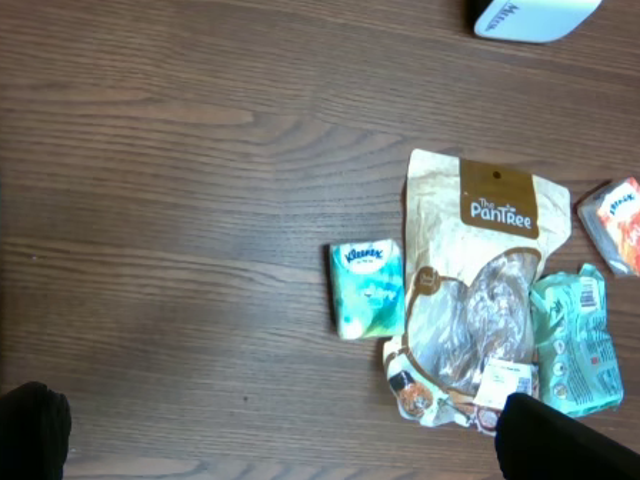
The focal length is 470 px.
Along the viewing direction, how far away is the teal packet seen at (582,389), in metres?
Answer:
Estimated at 0.386 m.
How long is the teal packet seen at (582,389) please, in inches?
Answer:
Roughly 4.7 in.
